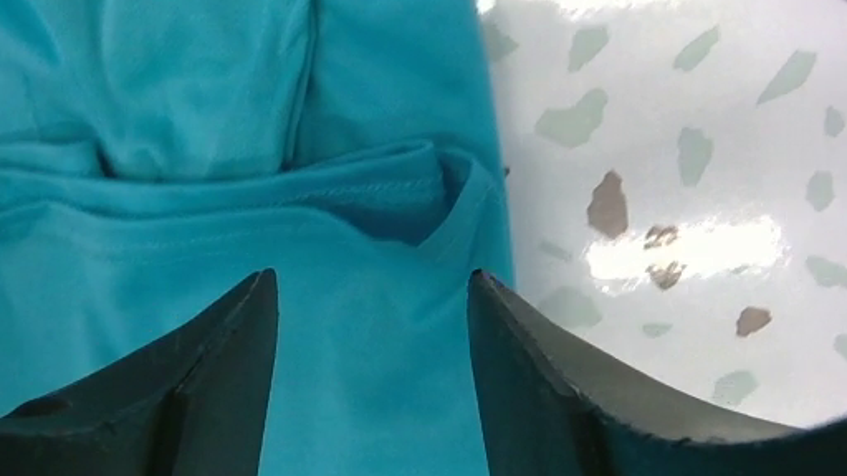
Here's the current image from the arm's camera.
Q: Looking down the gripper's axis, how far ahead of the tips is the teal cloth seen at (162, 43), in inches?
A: 3.5in
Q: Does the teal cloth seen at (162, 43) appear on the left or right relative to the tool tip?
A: left
